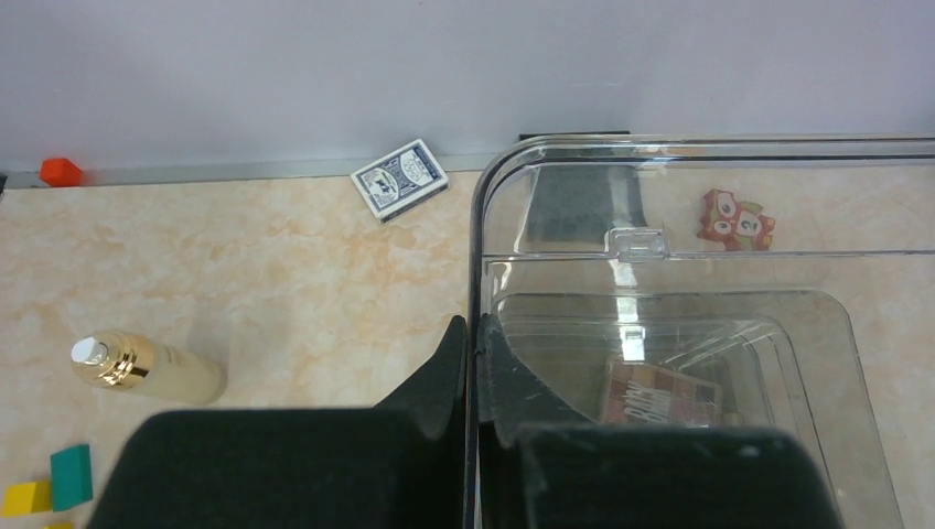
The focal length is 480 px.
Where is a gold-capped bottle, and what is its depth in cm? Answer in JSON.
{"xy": [121, 363], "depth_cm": 33.7}
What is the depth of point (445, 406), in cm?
7.9
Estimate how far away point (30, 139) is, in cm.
51.9
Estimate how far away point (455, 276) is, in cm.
49.9
